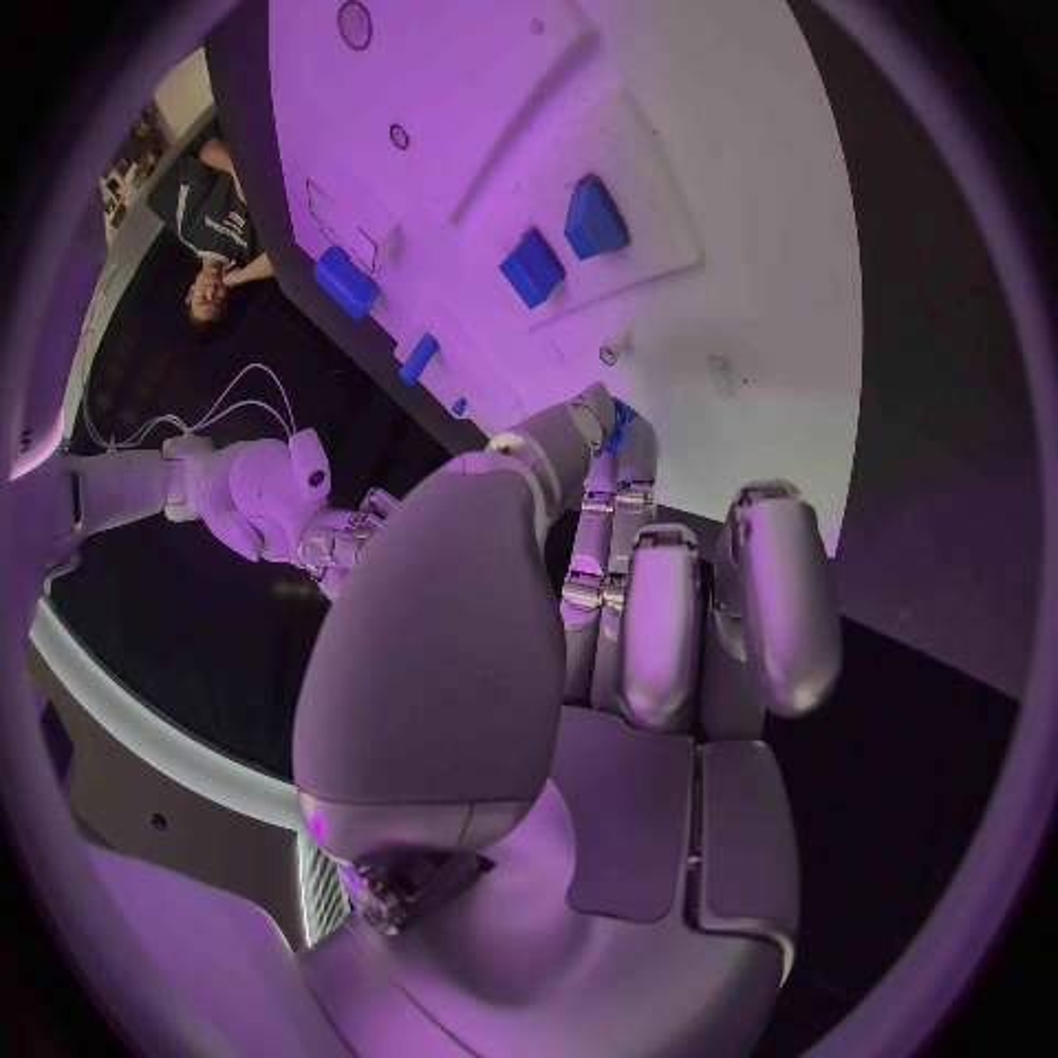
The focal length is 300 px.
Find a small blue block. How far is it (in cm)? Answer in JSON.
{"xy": [530, 265], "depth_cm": 10.4}
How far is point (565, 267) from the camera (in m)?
0.11
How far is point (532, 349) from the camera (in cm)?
18.4
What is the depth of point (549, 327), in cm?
15.7
